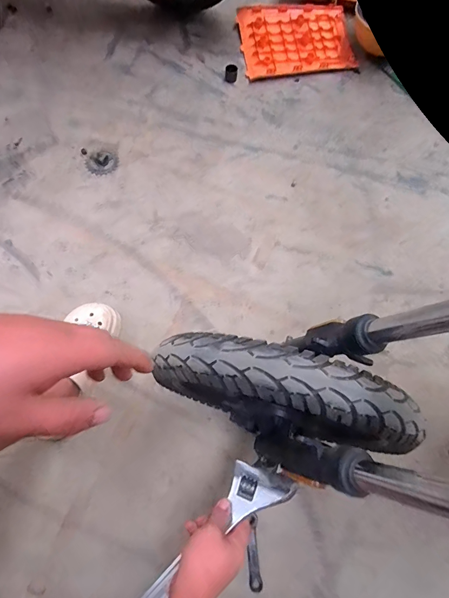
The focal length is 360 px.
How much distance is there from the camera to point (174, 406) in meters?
0.733

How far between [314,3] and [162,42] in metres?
0.488

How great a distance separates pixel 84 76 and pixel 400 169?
922 millimetres

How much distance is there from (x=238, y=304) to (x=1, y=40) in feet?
3.664

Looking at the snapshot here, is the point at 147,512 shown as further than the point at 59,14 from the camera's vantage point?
No

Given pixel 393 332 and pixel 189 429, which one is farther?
pixel 189 429

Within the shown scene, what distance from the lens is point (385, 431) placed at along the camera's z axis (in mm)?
388

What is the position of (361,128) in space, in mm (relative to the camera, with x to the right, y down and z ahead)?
(369, -460, 966)

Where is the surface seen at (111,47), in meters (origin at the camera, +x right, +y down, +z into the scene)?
(-0.341, -0.756, 1.065)

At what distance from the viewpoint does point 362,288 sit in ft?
2.627

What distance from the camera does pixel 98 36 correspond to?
1.094 m

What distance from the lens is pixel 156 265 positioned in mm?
823

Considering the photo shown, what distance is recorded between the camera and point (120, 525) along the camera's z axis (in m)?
0.652

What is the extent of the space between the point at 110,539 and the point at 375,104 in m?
1.209

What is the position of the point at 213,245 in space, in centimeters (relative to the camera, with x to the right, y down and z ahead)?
(-2.5, -12.6, 84.2)

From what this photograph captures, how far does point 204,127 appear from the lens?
97.4 cm

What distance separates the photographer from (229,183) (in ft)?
2.981

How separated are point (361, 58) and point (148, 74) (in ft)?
2.053

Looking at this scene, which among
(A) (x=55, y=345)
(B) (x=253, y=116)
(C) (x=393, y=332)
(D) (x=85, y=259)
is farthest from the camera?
(B) (x=253, y=116)

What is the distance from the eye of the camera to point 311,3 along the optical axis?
3.640ft

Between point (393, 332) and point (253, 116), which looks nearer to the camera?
point (393, 332)

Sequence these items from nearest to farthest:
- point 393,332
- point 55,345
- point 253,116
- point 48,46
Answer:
point 55,345
point 393,332
point 253,116
point 48,46

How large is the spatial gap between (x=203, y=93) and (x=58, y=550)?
112.6 cm
